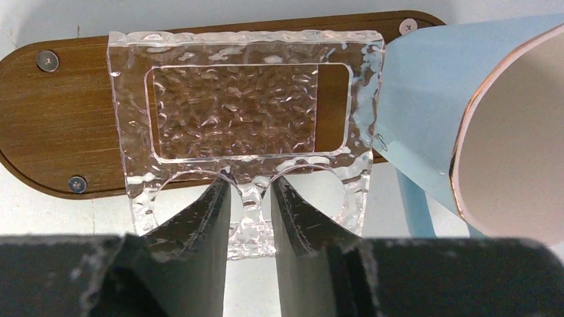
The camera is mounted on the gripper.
Q1. How much farther forward along the tool axis is the brown tray at 47,116 than the fingertips in mm?
A1. 51mm

Q2. Does the brown tray at 47,116 lie left or right of the jaws?
A2. Left

Q3. Sideways adjustment for the pale blue mug at 457,95 in mm?
A3. Right: 68mm

